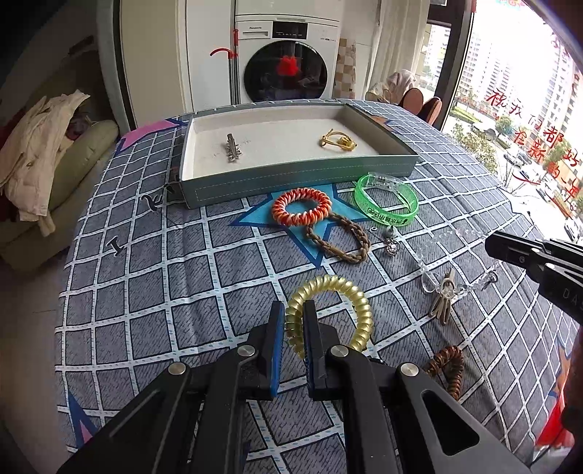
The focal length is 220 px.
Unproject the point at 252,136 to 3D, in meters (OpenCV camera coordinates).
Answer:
(-0.063, -0.171, 0.306)

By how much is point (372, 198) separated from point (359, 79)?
153.1 centimetres

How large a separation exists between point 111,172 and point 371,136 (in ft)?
1.427

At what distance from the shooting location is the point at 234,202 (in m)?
0.218

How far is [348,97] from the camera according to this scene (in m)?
1.240

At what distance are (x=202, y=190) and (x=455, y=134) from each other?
5386 mm

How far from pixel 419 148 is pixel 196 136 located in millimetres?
402

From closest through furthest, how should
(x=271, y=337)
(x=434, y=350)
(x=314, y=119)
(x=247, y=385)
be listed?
(x=247, y=385), (x=271, y=337), (x=434, y=350), (x=314, y=119)

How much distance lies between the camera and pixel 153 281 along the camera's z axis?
15.9 cm

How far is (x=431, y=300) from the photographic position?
16.2cm

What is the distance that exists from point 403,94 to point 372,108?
0.633m

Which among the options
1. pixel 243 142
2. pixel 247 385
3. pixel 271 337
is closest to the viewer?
pixel 247 385

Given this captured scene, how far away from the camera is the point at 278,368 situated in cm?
7.5

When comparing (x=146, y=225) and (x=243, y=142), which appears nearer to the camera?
(x=146, y=225)

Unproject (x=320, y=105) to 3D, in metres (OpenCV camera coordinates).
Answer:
(0.050, -0.268, 0.355)

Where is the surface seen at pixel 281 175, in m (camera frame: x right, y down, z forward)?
(-0.013, -0.073, 0.213)

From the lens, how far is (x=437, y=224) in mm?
222

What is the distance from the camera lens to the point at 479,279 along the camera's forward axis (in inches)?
6.92

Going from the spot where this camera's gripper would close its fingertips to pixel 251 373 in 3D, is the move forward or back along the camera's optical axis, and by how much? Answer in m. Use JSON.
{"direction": "back", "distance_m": 0.061}

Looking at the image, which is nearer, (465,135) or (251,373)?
(251,373)

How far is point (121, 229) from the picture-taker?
19.3cm

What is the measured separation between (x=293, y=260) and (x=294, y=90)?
1314 millimetres

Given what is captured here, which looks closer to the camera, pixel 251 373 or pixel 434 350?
pixel 251 373

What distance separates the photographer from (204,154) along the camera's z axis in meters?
0.274

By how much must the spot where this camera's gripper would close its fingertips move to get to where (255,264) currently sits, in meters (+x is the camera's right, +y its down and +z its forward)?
(-0.030, -0.023, 0.045)

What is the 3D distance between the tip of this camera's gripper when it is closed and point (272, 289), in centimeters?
3.7

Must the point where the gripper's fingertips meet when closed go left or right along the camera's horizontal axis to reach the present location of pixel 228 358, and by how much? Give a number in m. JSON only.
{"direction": "left", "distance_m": 0.023}
